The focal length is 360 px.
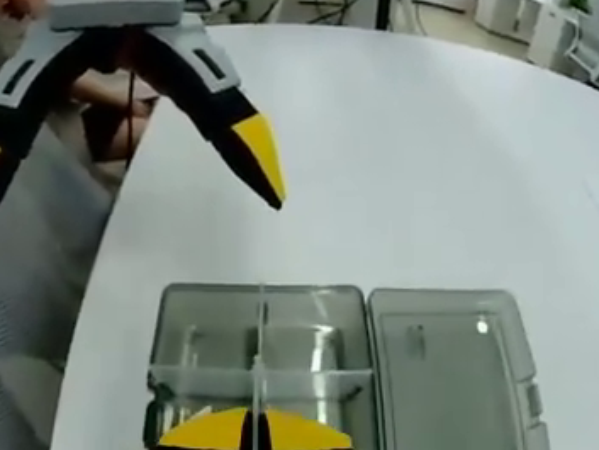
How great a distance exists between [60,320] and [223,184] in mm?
184

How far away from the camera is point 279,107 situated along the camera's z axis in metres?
0.412

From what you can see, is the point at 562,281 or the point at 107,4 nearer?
the point at 107,4

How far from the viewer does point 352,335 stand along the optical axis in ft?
0.683

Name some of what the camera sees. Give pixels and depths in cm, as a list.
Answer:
- box [202,345]: 21.6 cm
- divider [258,345]: 21.7 cm

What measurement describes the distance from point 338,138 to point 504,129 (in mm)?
259

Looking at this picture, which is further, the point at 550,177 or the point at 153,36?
the point at 550,177

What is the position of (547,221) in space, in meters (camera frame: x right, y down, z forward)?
(0.269, -0.009, 0.322)

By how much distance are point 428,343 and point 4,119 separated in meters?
0.262

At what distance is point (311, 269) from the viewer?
26.4 centimetres

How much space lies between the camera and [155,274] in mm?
251

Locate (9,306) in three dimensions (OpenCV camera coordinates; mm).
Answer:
(-201, 54, 186)

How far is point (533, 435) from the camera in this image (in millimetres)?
159

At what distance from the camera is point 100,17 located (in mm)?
148

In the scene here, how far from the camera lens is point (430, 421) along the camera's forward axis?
0.562ft

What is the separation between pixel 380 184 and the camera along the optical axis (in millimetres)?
332

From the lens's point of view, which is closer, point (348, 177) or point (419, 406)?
point (419, 406)

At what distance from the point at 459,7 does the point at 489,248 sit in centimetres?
503.5
